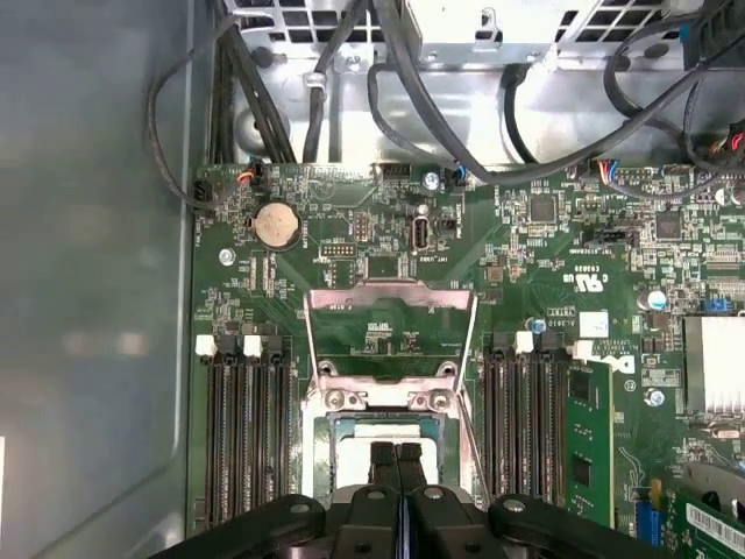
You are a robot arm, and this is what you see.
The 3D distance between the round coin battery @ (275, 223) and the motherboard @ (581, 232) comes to 140 mm.
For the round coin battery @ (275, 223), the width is 20 mm.
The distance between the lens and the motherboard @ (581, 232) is 212 mm.
